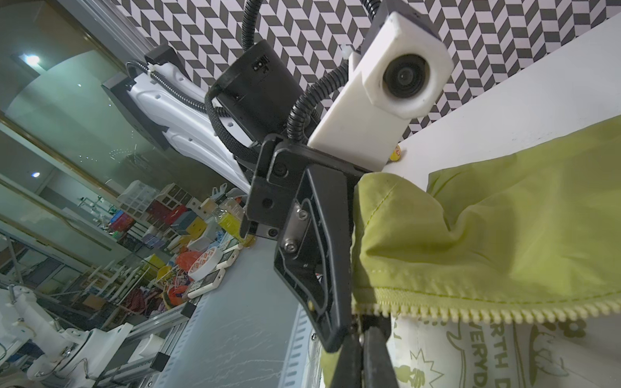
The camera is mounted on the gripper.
The image puts point (295, 328) at a depth of 0.397 metres.
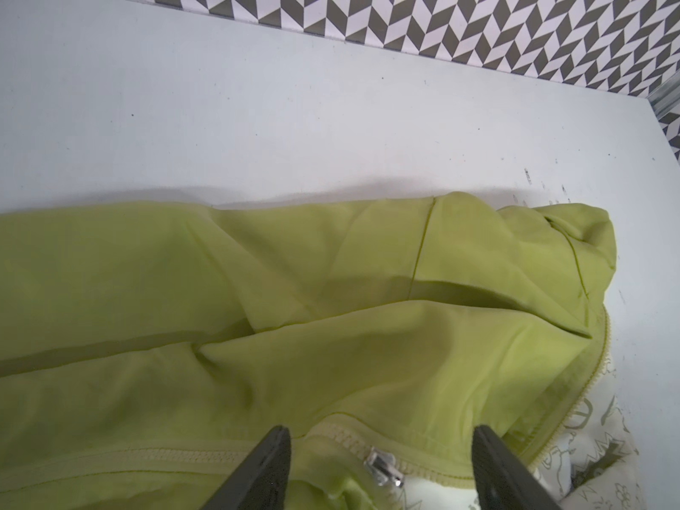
The image puts point (645, 388) at a depth of 0.250 metres.
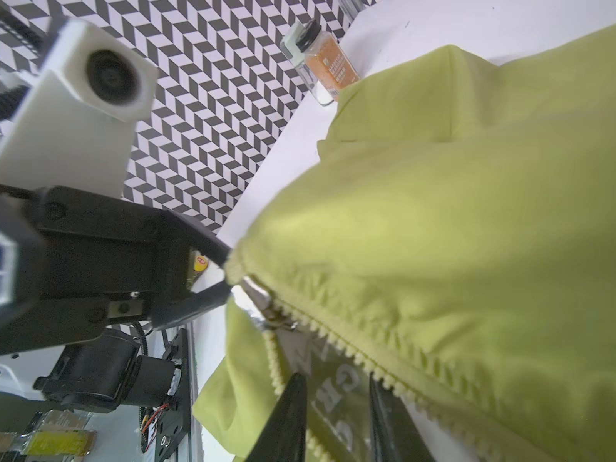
The image puts point (461, 85) at a depth of 0.193 metres.
